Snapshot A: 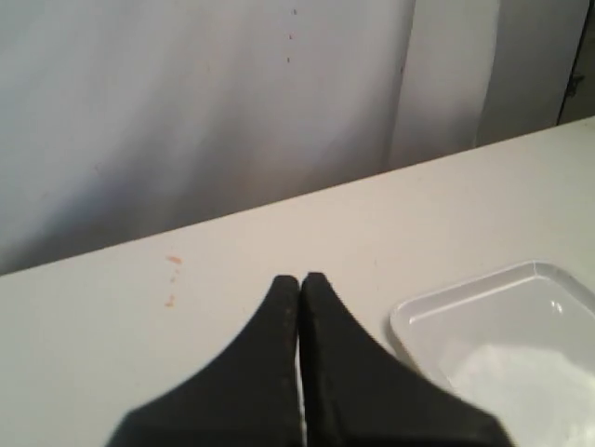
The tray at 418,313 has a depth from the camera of 43 centimetres.
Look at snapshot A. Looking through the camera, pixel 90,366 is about 41 centimetres away.
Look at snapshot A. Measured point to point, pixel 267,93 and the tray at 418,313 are 36 centimetres apart.
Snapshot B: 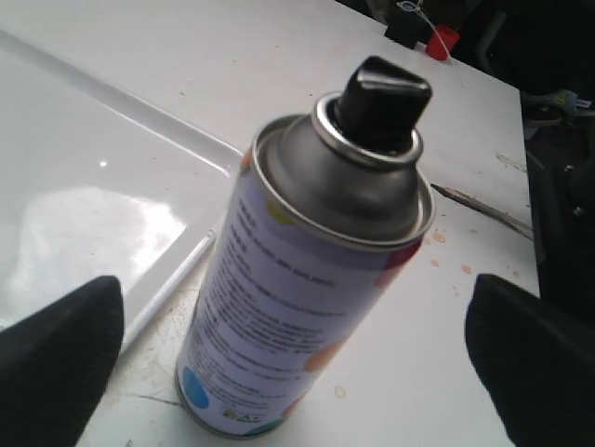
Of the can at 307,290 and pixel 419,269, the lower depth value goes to the can at 307,290.
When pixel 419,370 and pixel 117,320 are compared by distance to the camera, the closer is pixel 117,320.
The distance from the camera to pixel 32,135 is 28 centimetres.
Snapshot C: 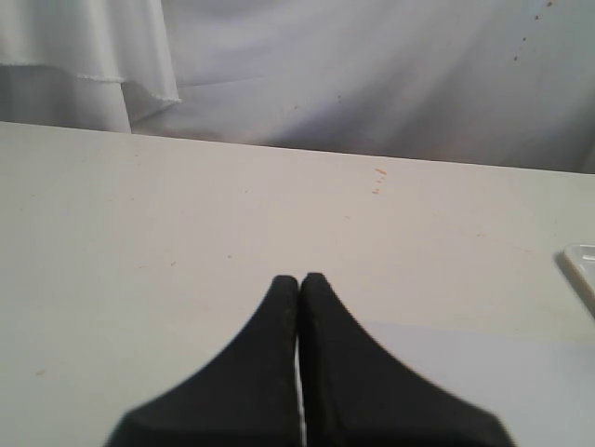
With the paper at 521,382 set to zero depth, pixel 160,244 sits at 12 centimetres.
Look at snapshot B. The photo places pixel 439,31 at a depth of 61 centimetres.
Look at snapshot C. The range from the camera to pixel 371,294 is 42 centimetres.
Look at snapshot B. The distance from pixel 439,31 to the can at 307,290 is 58 centimetres.
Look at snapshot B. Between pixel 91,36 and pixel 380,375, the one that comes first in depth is pixel 380,375.
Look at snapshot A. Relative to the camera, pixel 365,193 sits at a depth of 59 centimetres.
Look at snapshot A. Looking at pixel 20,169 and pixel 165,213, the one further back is pixel 165,213.
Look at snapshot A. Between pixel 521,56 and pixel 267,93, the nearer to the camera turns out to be pixel 267,93.
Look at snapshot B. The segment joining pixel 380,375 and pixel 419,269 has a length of 9 centimetres.
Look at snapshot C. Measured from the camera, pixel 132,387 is 32 centimetres away.
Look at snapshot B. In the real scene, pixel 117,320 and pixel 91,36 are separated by 34 centimetres, point to point.
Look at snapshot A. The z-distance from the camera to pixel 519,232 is 52 centimetres.
